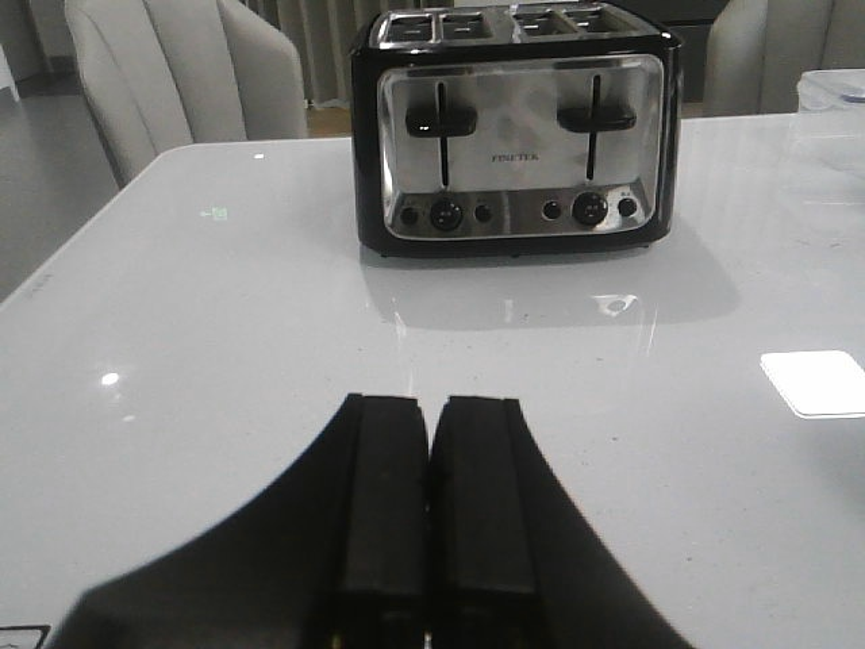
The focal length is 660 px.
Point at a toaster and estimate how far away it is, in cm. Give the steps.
Pixel: (515, 125)
Endpoints: (352, 135), (678, 122)
Apparent span = √((678 - 352)² + (135 - 122)²) = 326 px
Actual span ≈ 24.7 cm
Depth = focal length × actual span / apparent span = 660 × 24.7 / 326 = 50.0 cm
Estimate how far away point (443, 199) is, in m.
0.528
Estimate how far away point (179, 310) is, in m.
0.509
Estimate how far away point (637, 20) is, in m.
0.541
